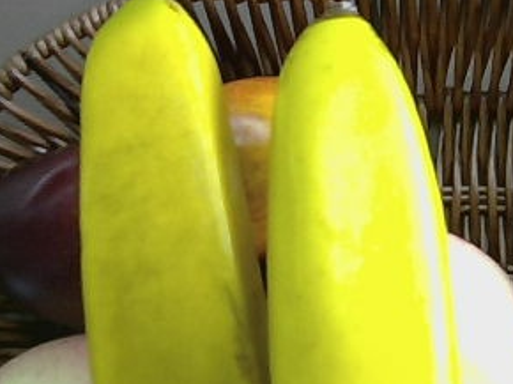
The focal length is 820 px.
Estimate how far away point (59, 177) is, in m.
0.230
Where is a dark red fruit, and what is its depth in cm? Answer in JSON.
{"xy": [30, 211], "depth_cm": 23.1}
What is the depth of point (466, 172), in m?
0.265
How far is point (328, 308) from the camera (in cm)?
16.4
